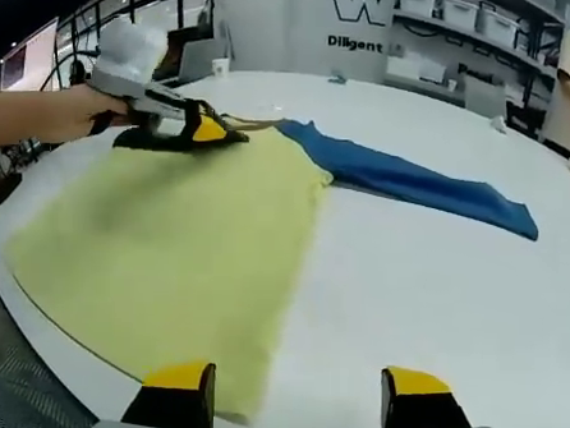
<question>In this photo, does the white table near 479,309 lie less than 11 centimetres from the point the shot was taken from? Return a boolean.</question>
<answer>False</answer>
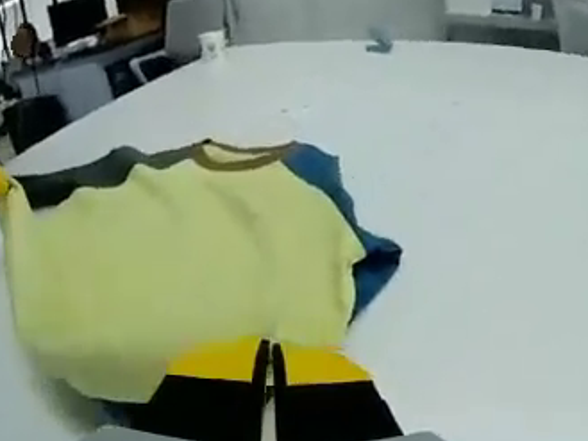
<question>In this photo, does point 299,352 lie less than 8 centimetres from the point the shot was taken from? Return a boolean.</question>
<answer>False</answer>
